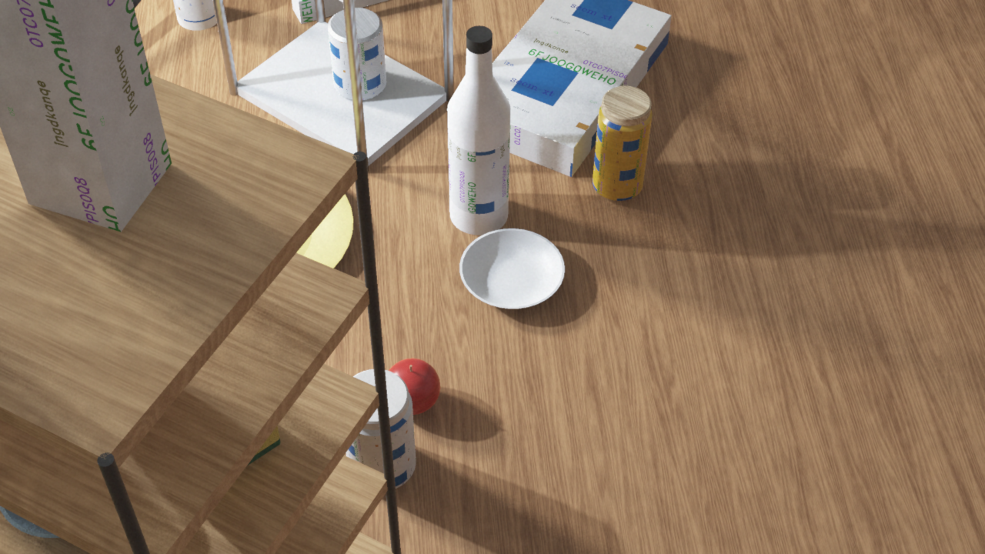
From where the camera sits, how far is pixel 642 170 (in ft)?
5.833

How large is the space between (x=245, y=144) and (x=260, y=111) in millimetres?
1025

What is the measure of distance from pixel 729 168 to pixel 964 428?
47.5 cm

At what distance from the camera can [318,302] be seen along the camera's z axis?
0.992 meters

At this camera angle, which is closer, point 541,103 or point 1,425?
point 1,425

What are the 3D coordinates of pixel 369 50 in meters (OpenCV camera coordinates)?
(-0.165, -0.304, 1.839)

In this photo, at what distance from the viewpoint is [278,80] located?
193.1 centimetres

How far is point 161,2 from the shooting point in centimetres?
206.2

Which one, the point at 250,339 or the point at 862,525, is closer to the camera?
the point at 250,339

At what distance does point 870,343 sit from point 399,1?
0.881 meters

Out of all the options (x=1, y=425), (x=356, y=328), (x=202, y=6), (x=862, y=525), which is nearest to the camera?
(x=1, y=425)

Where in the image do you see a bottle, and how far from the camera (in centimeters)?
(479, 142), 163.9 centimeters

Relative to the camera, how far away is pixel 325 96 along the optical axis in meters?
1.910

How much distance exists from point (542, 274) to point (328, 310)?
0.753 metres

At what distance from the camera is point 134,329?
80.7 cm

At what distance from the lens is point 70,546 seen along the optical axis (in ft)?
3.314

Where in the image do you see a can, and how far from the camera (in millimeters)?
(367, 53), 1840 millimeters

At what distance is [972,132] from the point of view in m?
1.896

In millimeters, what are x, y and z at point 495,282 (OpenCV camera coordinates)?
(4, 6, 1710)
